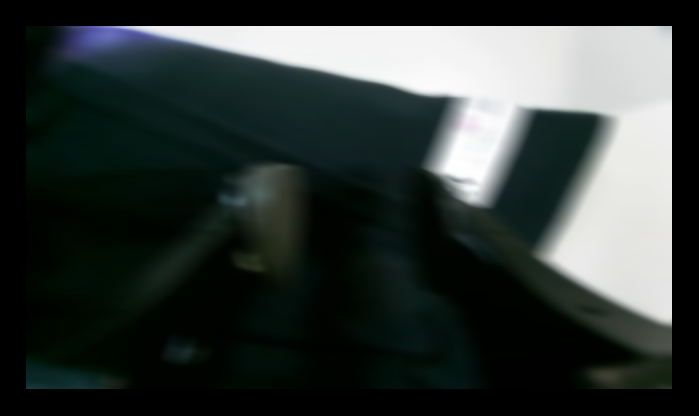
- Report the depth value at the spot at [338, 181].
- 13.2 cm
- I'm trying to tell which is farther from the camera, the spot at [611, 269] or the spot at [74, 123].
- the spot at [611, 269]
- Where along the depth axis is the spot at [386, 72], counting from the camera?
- 16.2 cm
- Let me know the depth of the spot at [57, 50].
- 13.8 cm
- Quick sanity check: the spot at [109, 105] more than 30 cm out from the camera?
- nope
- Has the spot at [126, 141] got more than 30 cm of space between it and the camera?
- nope
